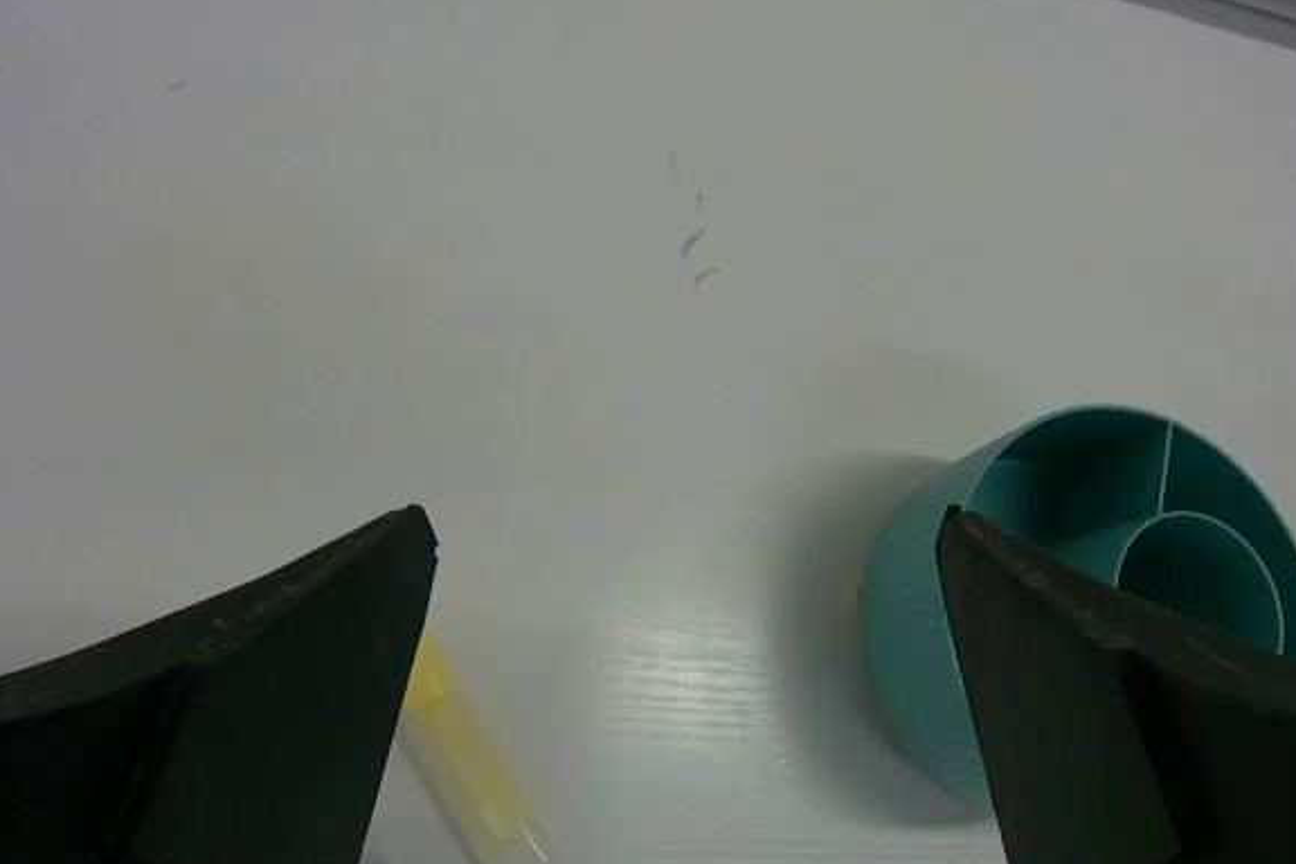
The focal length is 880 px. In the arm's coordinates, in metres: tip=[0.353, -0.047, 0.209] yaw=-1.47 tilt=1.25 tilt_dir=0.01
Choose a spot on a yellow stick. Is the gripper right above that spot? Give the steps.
Yellow stick: pixel (473, 775)
Going straight down, the gripper lands at: (562, 658)
Gap right in the picture ~ -0.029 m
Gap up in the picture ~ -0.041 m
Picture right, in the arm's axes = (cos(yaw), sin(yaw)) = (cos(-1.47), sin(-1.47)) = (0.101, -0.995)
Picture up, in the arm's axes = (-sin(yaw), cos(yaw)) = (0.995, 0.101)
Move = gap right * picture right + gap up * picture up = -0.029 * (0.101, -0.995) + (-0.041) * (0.995, 0.101) = (-0.044, 0.025) m
Target = tip + move = (0.353, -0.047) + (-0.044, 0.025) = (0.309, -0.022) m
Distance to move = sqrt((-0.044)**2 + 0.025**2) = 0.051 m
Lined up (within 0.02 m)? 0.051 >= 0.02, so no
